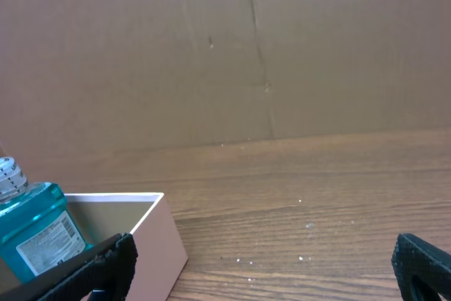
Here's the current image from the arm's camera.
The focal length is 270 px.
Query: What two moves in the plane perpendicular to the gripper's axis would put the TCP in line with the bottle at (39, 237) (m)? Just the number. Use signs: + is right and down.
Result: (-0.232, 0.130)
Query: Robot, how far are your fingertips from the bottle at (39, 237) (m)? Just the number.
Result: 0.302
